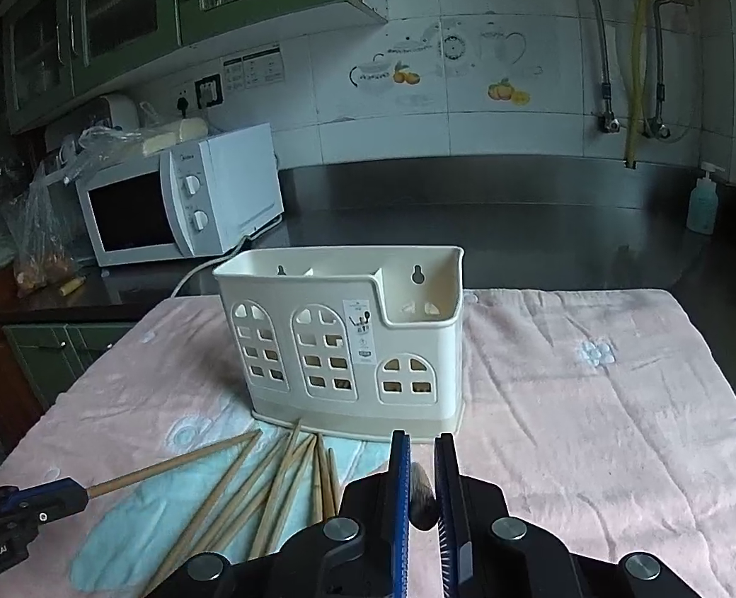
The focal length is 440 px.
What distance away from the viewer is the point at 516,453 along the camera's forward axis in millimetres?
309

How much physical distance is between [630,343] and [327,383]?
0.33 metres

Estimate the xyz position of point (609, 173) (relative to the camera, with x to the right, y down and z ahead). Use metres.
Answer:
(0.576, -0.321, 0.915)

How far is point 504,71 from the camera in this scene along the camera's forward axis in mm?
895

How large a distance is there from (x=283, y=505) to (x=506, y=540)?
0.877 feet

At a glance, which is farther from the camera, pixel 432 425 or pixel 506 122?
pixel 506 122

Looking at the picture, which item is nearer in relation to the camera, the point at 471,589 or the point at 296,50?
the point at 471,589

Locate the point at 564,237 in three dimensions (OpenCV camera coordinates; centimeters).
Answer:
(36.7, -12.2, 76.2)

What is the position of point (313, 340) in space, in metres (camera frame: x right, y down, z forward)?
(-0.041, 0.030, 0.320)

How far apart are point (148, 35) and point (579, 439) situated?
3.386ft

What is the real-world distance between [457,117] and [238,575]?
3.485 feet

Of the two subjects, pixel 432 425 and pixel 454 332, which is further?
pixel 432 425

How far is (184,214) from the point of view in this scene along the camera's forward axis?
83.8cm

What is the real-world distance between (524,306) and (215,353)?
381mm

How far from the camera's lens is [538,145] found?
95.4 centimetres

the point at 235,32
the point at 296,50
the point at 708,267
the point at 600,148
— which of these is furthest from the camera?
the point at 296,50

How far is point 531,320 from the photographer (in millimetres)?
478

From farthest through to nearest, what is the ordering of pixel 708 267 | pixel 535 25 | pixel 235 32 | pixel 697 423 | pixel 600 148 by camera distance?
pixel 600 148 > pixel 535 25 > pixel 235 32 > pixel 708 267 > pixel 697 423

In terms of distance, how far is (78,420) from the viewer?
1.372 ft

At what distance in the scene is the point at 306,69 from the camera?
999 mm

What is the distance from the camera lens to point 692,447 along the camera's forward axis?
0.27 meters

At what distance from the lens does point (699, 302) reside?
490 mm

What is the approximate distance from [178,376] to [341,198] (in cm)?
74.4
